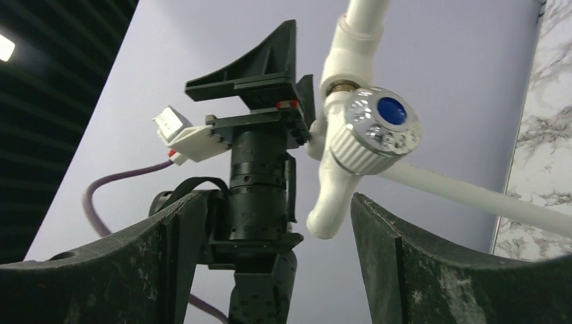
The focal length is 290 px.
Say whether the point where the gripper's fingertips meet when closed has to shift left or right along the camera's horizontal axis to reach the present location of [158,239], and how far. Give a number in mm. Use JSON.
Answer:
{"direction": "left", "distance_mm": 38}

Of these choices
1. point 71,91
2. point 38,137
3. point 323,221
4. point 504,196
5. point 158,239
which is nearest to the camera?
point 158,239

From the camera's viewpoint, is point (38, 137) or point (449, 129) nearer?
point (449, 129)

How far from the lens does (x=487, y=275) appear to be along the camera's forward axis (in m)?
0.047

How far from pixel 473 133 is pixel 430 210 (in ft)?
0.655

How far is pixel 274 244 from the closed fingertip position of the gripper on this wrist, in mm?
120

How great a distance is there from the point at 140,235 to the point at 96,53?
2.701 meters

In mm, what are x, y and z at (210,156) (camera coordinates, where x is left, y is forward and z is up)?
(87, 329, 8)

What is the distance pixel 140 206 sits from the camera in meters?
0.644

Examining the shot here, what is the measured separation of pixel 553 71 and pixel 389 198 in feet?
1.247

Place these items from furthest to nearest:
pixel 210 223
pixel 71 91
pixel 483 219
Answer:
pixel 71 91 → pixel 483 219 → pixel 210 223

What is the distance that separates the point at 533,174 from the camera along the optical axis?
0.512 meters

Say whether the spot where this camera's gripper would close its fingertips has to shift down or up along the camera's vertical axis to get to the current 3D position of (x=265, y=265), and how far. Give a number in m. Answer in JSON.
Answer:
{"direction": "down", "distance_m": 0.073}

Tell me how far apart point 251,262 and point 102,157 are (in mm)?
565

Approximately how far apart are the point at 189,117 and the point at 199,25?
0.232m

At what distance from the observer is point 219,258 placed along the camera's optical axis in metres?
0.278

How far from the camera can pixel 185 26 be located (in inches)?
27.86

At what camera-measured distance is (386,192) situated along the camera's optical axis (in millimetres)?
626

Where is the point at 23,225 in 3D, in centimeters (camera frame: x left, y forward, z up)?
(188.5, 206.1, -44.2)

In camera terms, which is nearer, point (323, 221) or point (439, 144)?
point (323, 221)

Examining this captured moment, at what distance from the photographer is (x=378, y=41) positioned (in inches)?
8.18

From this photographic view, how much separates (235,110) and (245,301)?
0.474 meters

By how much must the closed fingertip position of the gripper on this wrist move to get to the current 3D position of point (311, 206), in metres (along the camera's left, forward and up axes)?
(-0.056, 0.474, -0.073)

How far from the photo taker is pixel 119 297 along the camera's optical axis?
7.5 centimetres

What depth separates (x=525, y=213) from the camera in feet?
1.057

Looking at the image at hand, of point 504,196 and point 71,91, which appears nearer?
point 504,196

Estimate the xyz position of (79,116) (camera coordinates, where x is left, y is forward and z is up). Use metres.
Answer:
(1.594, 2.221, 0.362)
